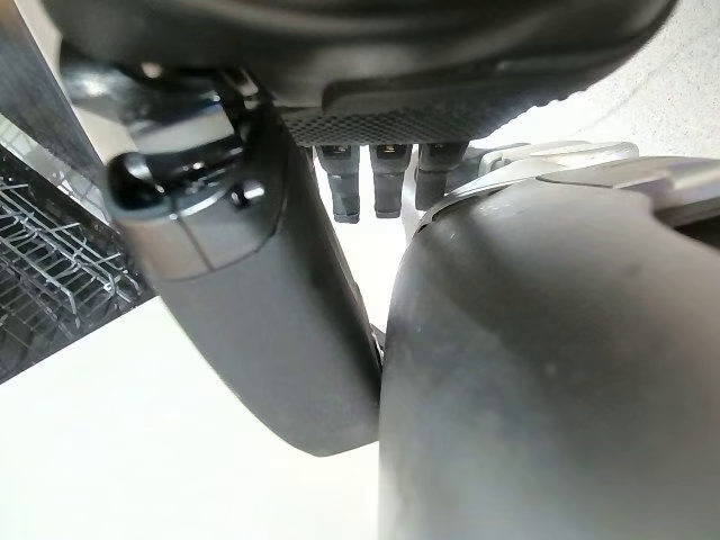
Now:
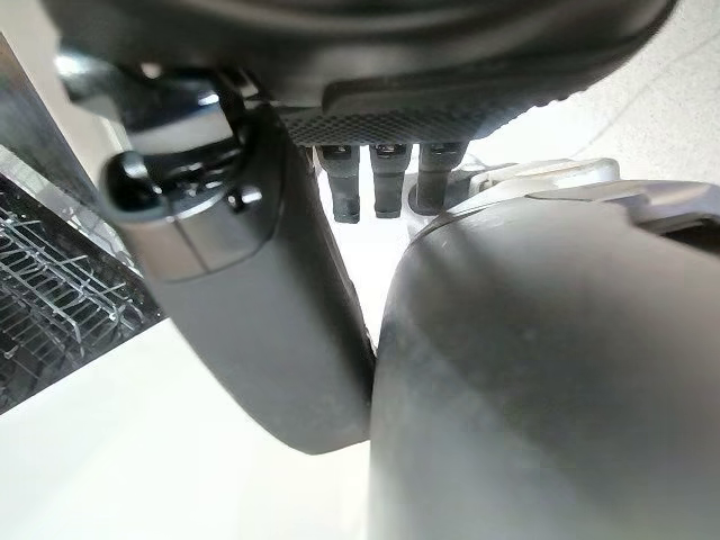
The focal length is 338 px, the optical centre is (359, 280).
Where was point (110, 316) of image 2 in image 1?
[105, 287]
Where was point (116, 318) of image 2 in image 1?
[111, 289]
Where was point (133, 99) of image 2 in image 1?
on the gripper
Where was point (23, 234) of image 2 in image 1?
[11, 198]
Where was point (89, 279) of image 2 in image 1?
[82, 248]
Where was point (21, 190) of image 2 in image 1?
[7, 152]
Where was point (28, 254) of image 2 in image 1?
[17, 220]
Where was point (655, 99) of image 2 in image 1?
[673, 81]
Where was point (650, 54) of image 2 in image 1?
[672, 33]
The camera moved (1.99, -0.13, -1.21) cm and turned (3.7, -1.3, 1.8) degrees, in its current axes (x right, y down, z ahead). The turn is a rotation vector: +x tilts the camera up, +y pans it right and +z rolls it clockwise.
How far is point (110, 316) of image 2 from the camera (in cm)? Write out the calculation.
In image 1: (105, 287)
Lens distortion: small
With the camera's turn undone = (105, 287) rotated by (-3.7, 1.3, -1.8) degrees = (116, 316)
Shift in x = 116 − 110 = 6 px, too small to triangulate
Depth by eye ≈ 62.1 cm
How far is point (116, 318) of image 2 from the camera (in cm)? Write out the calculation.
In image 1: (111, 289)
Lens distortion: small
With the camera's turn undone = (111, 289) rotated by (-3.7, 1.3, -1.8) degrees = (122, 318)
Shift in x = 122 − 116 = 6 px, too small to triangulate
Depth by eye ≈ 61.9 cm
